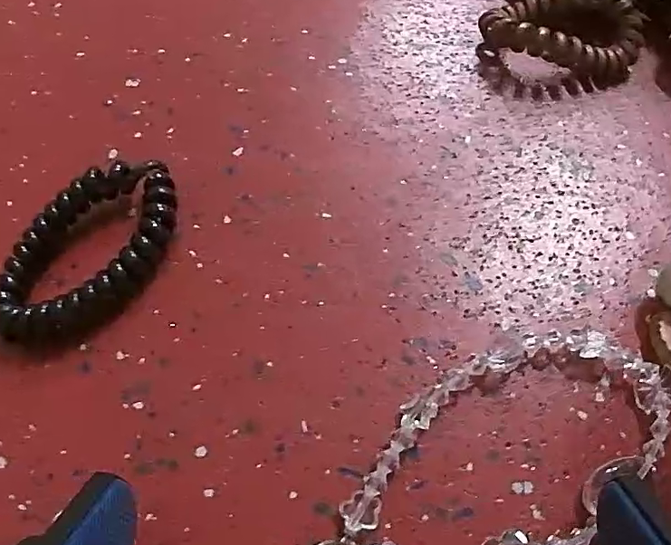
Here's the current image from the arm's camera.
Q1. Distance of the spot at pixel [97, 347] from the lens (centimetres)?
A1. 14

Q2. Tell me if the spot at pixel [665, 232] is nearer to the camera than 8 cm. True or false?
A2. False

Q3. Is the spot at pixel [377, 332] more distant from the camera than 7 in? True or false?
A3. False

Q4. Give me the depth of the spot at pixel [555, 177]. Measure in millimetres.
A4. 154

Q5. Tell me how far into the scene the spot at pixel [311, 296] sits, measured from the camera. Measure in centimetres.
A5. 14

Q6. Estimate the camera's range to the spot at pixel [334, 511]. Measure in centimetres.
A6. 11

